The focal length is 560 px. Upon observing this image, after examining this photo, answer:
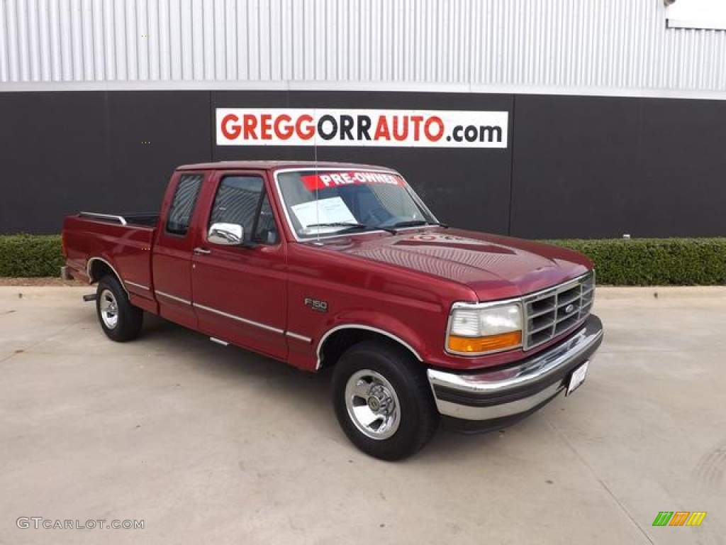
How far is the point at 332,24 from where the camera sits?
9680 mm

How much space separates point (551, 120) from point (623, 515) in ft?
27.3

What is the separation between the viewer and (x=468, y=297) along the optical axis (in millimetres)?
3082

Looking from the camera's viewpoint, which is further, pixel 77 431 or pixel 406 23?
pixel 406 23

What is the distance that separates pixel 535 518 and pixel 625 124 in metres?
9.10

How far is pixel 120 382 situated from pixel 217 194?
1.88 meters

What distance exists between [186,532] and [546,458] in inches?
88.9

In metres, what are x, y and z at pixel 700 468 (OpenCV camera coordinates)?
(2.15, 1.25, 3.58)

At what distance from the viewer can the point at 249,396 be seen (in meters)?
4.66

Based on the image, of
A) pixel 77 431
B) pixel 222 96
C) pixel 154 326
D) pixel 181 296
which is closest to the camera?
pixel 77 431

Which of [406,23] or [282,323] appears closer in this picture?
[282,323]

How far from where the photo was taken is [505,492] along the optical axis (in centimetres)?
328

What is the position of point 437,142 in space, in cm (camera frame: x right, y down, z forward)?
(132, -229, 991)

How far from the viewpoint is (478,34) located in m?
9.92

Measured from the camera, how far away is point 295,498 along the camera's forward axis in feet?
10.5

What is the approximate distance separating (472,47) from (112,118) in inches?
254

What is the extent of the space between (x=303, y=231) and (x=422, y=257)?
0.95 metres

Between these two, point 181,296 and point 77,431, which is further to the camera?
point 181,296

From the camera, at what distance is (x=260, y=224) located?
425 centimetres

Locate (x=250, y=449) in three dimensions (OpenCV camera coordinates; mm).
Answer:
(-751, 1182, 3760)

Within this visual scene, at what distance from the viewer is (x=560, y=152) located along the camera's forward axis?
1018 cm

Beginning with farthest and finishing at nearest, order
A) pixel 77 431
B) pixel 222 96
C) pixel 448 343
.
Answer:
pixel 222 96 → pixel 77 431 → pixel 448 343

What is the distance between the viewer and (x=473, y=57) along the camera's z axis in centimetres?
997
